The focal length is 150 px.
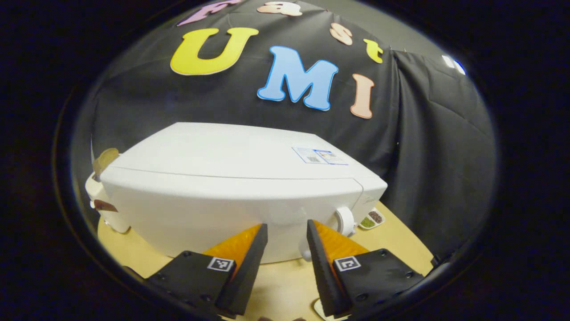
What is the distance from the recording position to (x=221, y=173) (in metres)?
0.141

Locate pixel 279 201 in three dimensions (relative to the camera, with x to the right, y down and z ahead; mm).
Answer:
(-6, 42, 133)

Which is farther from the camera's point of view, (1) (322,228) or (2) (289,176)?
(2) (289,176)

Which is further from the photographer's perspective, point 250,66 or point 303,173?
point 250,66

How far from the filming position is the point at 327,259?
7.4 cm

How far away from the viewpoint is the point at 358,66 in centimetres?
54.5

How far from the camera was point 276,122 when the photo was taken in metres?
0.602

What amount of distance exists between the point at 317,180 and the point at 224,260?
0.139 meters

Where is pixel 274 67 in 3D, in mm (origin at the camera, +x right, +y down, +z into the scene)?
(-48, -440, 459)

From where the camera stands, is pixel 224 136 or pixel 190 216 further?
pixel 224 136

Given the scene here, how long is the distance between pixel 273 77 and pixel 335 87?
1.033 feet

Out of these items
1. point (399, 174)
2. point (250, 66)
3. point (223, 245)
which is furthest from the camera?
point (399, 174)

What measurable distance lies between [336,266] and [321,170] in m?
0.151

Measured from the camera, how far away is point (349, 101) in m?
0.647

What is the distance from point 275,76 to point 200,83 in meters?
0.308

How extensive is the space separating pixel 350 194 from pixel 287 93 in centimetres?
54.1

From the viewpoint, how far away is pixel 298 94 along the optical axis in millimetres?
559

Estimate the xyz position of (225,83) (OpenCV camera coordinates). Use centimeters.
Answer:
(-23.4, -34.7, 43.3)

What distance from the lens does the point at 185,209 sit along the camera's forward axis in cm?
10.6

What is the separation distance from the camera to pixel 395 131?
0.765 metres

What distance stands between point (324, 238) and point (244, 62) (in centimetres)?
63.7

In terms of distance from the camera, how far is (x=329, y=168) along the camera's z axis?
0.214 m

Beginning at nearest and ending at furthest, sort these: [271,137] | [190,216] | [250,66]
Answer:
[190,216], [271,137], [250,66]
